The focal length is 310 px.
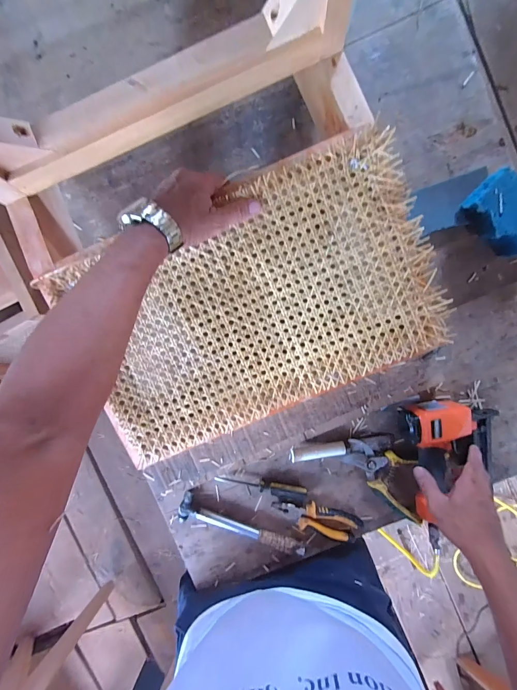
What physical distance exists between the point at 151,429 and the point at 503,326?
60.6 centimetres

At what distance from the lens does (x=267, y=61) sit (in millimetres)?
371

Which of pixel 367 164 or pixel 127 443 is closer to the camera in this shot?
pixel 367 164

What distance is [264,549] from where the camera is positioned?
577mm

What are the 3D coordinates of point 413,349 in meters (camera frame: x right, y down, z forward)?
(0.216, 0.006, 0.432)

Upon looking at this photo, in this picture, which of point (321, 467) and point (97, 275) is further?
point (321, 467)

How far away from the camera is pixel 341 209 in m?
0.413

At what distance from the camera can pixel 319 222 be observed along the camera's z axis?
0.415m

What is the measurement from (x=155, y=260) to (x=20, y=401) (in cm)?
18.1

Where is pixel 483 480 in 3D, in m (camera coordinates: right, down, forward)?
(0.333, 0.201, 0.460)

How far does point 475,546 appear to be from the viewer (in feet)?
1.296

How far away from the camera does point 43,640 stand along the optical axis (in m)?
1.214

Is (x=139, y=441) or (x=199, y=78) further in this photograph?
(x=139, y=441)

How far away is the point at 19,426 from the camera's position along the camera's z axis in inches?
8.57

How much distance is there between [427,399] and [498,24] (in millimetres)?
1501

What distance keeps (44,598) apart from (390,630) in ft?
4.576

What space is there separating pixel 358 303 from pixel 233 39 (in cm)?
34.9

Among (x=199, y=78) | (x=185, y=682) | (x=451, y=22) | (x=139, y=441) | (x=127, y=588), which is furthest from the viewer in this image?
(x=127, y=588)

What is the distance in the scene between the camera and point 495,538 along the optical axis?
40.1 centimetres

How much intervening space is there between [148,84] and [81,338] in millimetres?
307

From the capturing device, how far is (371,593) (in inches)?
20.10

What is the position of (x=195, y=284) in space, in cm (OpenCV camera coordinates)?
(-8.7, -8.4, 42.7)

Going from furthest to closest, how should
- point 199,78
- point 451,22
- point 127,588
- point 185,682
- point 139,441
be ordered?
point 127,588, point 451,22, point 139,441, point 199,78, point 185,682
